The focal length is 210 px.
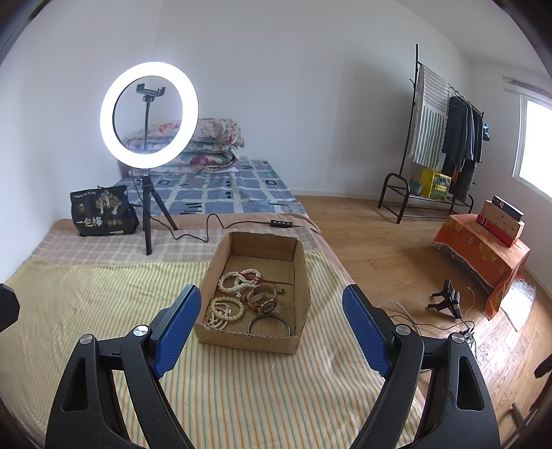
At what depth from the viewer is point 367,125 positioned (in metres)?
1.655

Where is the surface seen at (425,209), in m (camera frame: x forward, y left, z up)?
(2.010, -1.800, 0.232)

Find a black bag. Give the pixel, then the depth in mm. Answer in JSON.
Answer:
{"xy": [100, 210], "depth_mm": 483}

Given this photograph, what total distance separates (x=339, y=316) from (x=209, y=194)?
0.753 meters

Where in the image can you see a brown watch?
(262, 298)

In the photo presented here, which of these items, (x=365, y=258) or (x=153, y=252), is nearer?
(x=153, y=252)

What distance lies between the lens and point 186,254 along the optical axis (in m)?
0.496

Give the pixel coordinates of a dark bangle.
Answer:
[268,324]

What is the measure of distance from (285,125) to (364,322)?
5.738 feet

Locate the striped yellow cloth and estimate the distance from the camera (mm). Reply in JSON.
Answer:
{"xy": [104, 303], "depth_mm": 310}

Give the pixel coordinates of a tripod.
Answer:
(148, 114)

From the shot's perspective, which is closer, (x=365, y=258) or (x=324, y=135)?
(x=365, y=258)

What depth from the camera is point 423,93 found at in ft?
3.855

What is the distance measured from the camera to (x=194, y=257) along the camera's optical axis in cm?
49.1

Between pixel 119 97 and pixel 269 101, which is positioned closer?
pixel 119 97

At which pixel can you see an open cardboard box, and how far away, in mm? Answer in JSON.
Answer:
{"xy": [220, 336], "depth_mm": 269}

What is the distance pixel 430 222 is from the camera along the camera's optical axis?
172.2 centimetres

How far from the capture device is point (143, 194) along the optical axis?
0.473 m

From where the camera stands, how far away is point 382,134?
1.719 metres

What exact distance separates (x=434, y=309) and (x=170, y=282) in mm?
1115

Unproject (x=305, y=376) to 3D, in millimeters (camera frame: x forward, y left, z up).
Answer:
(258, -51, -219)

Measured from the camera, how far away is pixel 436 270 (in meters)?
1.040

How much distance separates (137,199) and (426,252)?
178.2cm
